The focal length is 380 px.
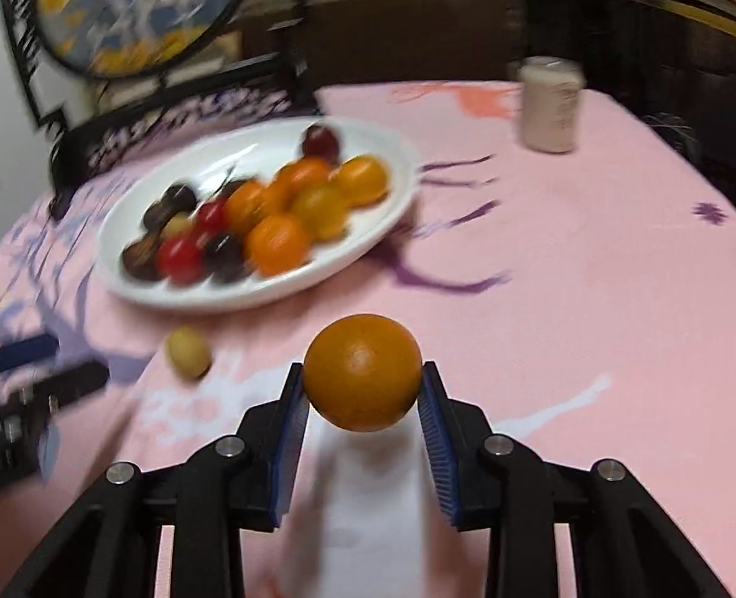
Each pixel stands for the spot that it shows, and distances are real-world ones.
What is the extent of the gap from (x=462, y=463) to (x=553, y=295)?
0.516 feet

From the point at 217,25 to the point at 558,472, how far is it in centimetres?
51.8

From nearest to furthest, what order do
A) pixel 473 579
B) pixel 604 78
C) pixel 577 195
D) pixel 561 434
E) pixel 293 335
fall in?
pixel 473 579 < pixel 561 434 < pixel 293 335 < pixel 577 195 < pixel 604 78

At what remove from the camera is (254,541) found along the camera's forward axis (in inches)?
5.06

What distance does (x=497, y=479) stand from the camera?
71 millimetres

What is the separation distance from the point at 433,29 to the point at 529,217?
0.934m

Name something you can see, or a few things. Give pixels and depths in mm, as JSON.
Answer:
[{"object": "white oval plate", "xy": [353, 245], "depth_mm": 199}, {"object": "pale drink can", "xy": [550, 106], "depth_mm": 296}]

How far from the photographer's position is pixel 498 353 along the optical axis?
181mm

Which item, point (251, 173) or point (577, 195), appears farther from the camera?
point (251, 173)

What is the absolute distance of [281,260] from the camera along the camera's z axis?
0.693ft

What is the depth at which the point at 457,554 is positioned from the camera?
118 mm

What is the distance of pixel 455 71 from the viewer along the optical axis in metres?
0.944

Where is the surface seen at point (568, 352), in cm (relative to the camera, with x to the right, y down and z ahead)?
(10.1, 2.8, 17.3)

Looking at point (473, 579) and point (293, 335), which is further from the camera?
point (293, 335)

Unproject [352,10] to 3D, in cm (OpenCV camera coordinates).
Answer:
(-4.4, -82.6, 87.6)

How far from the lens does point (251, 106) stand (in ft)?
1.450

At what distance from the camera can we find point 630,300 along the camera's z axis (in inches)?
7.41
